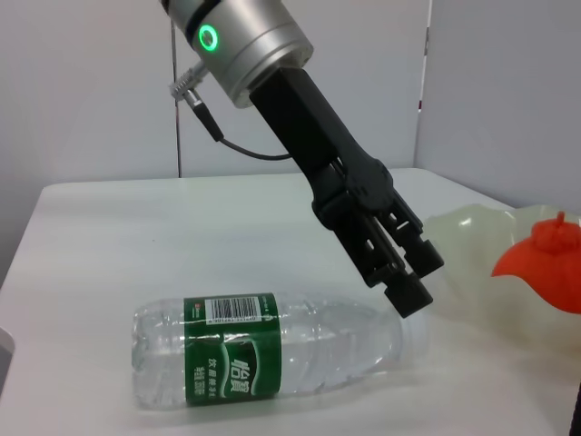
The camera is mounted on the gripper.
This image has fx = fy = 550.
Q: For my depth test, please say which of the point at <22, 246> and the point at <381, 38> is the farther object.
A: point at <381, 38>
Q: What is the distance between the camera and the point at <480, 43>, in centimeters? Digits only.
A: 79.2
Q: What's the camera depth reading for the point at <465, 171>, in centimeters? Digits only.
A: 84.7
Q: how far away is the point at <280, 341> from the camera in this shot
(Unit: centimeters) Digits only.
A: 31.6
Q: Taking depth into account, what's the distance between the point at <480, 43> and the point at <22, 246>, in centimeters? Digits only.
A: 65.0
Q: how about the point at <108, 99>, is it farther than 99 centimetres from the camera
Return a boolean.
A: false
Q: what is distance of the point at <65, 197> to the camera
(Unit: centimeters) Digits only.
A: 71.8
